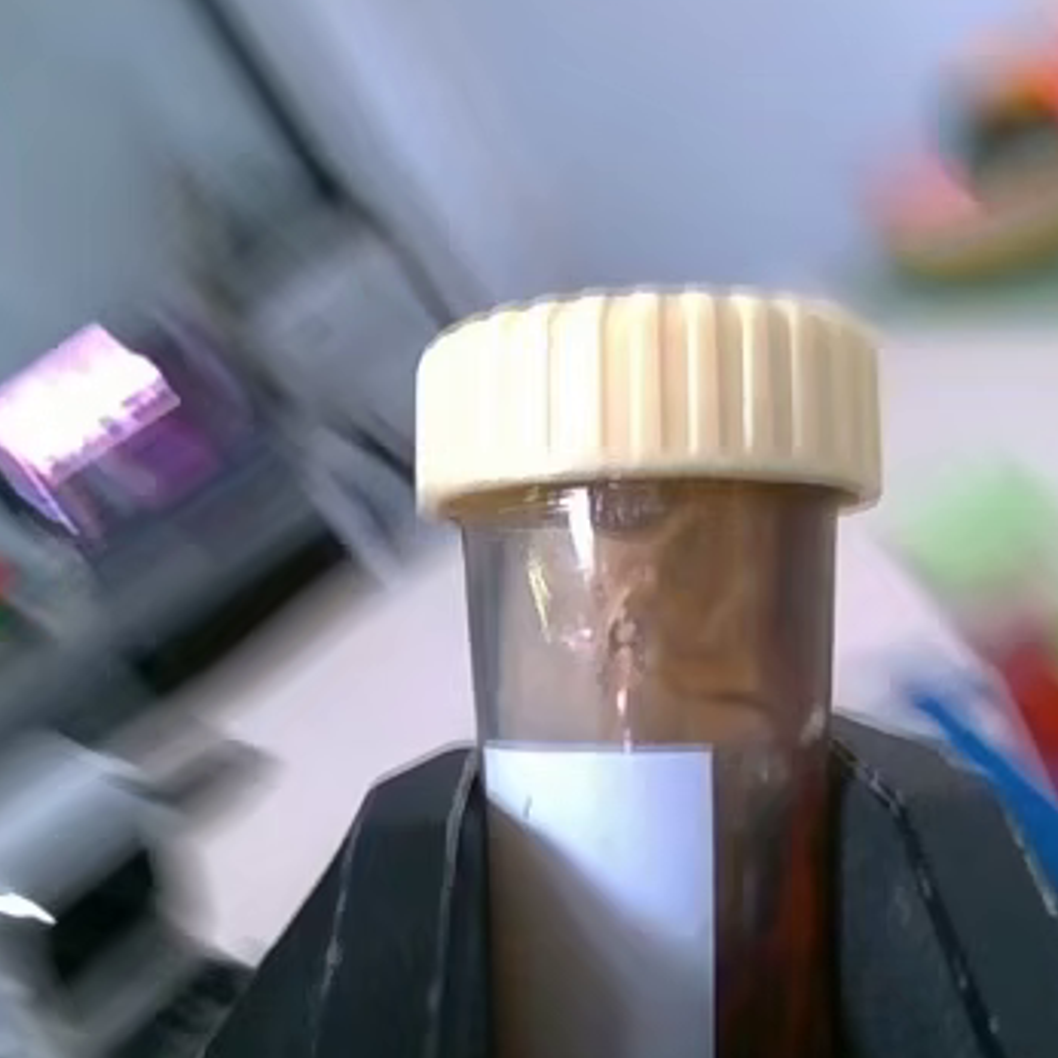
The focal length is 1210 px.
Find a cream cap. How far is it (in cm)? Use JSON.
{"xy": [652, 383], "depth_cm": 7.4}
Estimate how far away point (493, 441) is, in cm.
7.7
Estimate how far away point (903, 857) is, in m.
0.073
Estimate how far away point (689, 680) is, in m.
0.076
